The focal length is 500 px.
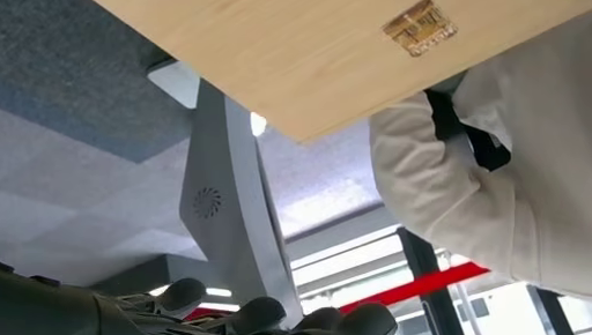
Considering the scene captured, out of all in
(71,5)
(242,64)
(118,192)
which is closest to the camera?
(242,64)

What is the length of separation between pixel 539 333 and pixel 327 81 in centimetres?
303.0

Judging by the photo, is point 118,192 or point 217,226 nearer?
point 217,226

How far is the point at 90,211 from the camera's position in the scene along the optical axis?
8.243 ft

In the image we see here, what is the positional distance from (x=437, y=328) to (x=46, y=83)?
2.633m

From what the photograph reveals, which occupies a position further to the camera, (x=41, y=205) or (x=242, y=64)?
(x=41, y=205)

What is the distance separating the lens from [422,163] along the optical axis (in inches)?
30.86

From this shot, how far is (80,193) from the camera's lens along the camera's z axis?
2.303 m

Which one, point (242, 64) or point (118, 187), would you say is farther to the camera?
point (118, 187)

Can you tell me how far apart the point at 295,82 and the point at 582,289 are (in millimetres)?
527

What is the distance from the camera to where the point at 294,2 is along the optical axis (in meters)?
0.457

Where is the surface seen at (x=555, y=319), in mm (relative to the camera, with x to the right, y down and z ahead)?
(1479, 874, 2911)

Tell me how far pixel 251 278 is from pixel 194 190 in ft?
1.058

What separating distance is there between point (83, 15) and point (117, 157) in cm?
83.7

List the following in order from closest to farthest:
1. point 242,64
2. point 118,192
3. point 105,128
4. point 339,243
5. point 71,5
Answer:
1. point 242,64
2. point 71,5
3. point 105,128
4. point 118,192
5. point 339,243

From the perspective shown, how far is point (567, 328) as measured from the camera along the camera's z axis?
2.880m

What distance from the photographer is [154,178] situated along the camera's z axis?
2.325 meters

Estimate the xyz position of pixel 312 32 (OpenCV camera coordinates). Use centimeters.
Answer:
(1.5, -13.1, 49.9)

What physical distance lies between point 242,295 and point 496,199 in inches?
28.37

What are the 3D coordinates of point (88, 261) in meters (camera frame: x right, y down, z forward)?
(-1.384, 0.627, 3.178)

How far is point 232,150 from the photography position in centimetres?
143.5

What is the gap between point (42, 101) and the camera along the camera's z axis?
1.653 m

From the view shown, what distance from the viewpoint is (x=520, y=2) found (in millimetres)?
549
